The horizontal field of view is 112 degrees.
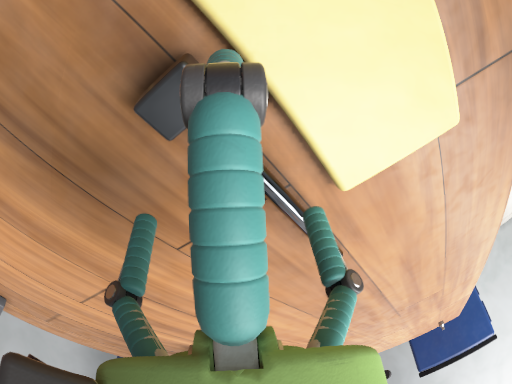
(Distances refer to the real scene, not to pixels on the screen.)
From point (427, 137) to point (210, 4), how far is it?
0.170 meters

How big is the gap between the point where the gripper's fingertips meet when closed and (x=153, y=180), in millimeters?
81

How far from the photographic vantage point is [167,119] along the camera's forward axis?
13.0cm

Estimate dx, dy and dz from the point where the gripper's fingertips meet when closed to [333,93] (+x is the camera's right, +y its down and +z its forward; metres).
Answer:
(0.058, -0.049, 0.005)

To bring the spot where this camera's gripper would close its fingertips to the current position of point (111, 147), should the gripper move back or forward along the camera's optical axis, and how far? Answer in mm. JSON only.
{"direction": "forward", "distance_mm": 28}

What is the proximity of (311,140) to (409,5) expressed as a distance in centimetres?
10.4

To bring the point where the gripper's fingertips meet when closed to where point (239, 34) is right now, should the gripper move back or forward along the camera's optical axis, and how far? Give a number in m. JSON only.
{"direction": "back", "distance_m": 0.021}

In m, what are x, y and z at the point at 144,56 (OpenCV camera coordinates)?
(-0.062, -0.075, 0.123)

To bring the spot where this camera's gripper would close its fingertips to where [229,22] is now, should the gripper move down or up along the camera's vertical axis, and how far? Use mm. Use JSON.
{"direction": "up", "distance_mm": 73}

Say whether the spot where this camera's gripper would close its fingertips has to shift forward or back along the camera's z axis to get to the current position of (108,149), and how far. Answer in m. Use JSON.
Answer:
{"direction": "forward", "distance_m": 0.029}

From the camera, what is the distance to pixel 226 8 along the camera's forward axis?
0.330ft

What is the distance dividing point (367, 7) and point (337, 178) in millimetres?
118

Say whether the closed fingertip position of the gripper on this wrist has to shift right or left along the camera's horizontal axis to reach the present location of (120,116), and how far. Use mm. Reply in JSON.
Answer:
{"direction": "left", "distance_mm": 72}

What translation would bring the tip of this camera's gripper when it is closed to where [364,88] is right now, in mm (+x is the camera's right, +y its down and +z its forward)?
(78, -53, 4)

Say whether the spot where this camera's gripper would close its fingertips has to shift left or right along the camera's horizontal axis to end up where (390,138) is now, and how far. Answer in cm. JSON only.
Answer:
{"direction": "right", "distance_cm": 10.7}

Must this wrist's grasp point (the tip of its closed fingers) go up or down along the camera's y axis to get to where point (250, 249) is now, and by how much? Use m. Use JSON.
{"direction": "down", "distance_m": 0.016}

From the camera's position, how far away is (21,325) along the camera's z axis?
0.944 m

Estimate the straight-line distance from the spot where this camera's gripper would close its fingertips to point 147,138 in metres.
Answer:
0.070

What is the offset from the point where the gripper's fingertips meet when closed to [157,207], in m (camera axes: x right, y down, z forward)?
(-0.067, 0.020, 0.072)

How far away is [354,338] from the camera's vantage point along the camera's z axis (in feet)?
2.217
